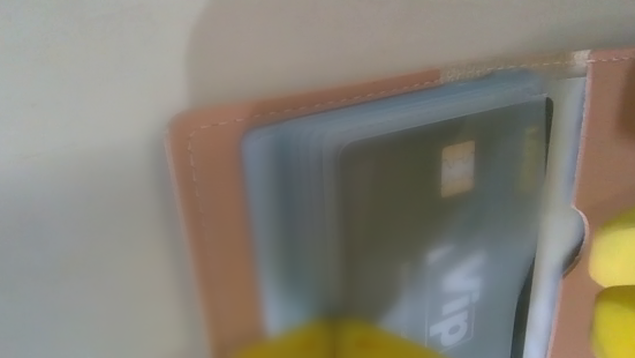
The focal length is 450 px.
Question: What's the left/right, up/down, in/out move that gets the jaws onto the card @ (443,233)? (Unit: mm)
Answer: right: 22 mm, up: 20 mm, forward: 11 mm

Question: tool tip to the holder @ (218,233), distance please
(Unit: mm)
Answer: 34 mm

